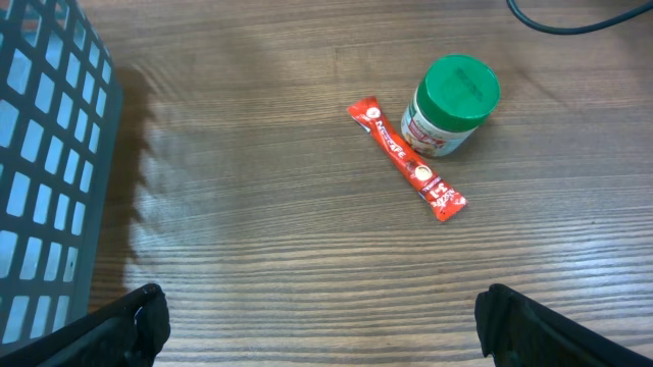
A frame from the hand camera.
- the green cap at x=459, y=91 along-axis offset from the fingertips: 21.8 cm
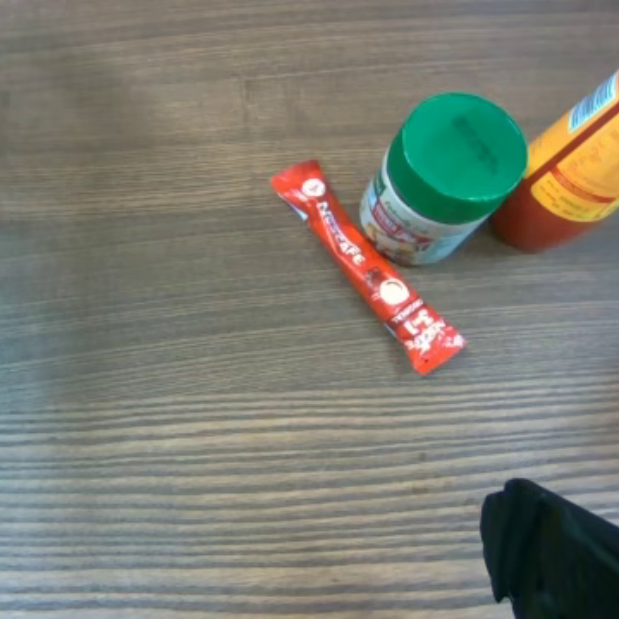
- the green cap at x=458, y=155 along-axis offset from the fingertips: 21.6 cm
